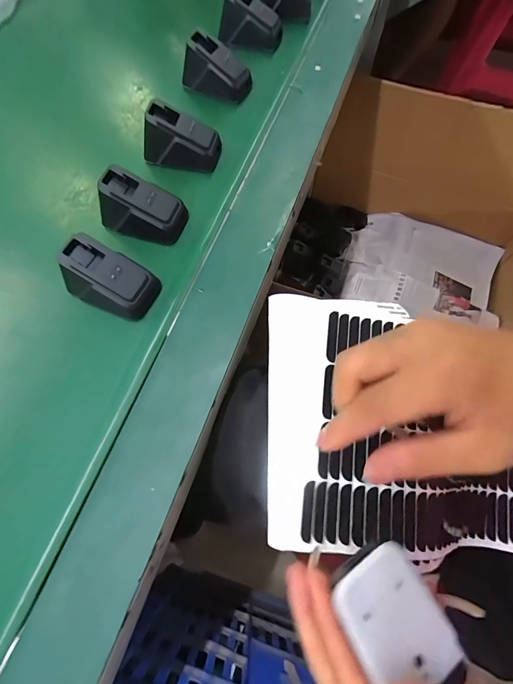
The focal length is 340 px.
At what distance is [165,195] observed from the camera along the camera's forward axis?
0.286m

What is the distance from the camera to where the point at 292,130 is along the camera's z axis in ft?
1.131

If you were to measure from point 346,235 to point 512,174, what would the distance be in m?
0.327

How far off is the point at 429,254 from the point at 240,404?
2.469 ft

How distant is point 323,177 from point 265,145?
538mm

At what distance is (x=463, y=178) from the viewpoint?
686 mm

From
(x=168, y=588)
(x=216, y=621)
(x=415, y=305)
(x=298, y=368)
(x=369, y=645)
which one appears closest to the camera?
(x=369, y=645)

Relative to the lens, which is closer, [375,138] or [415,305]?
[375,138]

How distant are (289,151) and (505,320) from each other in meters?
0.768

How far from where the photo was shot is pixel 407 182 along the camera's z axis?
0.745m

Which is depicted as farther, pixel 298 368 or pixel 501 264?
pixel 501 264

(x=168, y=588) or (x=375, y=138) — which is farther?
(x=375, y=138)

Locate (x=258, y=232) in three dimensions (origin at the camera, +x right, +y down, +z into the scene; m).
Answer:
(0.001, -0.097, 0.305)

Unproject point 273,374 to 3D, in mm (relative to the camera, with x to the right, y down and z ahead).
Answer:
(13, 23, 247)

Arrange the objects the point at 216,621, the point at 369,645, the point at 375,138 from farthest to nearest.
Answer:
the point at 375,138 > the point at 216,621 > the point at 369,645

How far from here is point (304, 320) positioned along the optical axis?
24.9cm

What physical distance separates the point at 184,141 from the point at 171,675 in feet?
1.616

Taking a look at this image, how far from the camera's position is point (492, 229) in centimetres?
76.9

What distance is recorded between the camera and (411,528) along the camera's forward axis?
0.230m

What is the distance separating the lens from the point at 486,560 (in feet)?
0.909

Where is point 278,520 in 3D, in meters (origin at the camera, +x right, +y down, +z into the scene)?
(0.014, 0.116, 0.223)

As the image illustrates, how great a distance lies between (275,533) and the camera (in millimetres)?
219

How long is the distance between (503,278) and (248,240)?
0.784 metres
